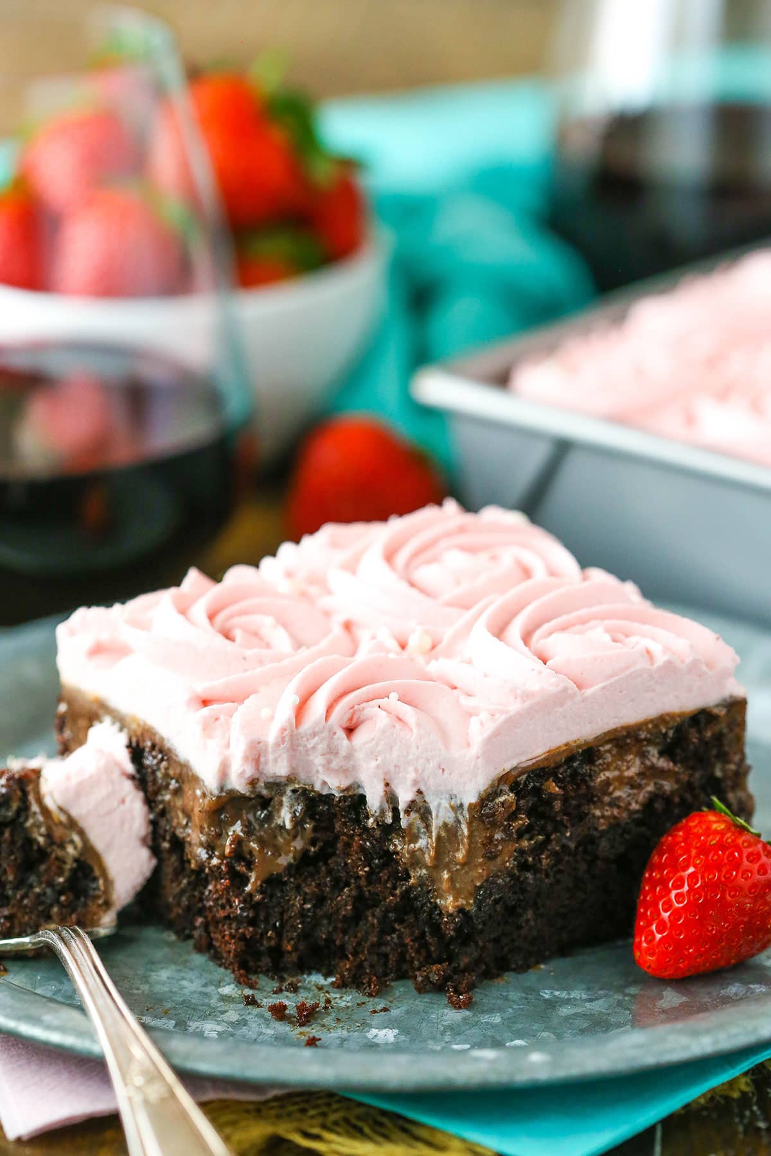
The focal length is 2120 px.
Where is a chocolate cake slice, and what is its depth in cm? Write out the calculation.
Position in the image: (405, 745)
Edges: (63, 745), (740, 745)
Size in the image = 740 − 63 = 677 px
Real size ≈ 10.1 cm
Depth = focal length × real size / size in the image = 2120 × 10.1 / 677 = 31.6 cm
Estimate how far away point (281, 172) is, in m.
0.47
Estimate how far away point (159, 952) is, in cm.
32.1
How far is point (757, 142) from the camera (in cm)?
49.5
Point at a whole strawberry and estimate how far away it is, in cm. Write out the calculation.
Position in the image: (357, 475)
Edges: (290, 485), (432, 466)
Size in the image = √((432 − 290)² + (485 − 466)²) = 143 px
Real size ≈ 3.1 cm
Depth = focal length × real size / size in the image = 2120 × 3.1 / 143 = 46.0 cm
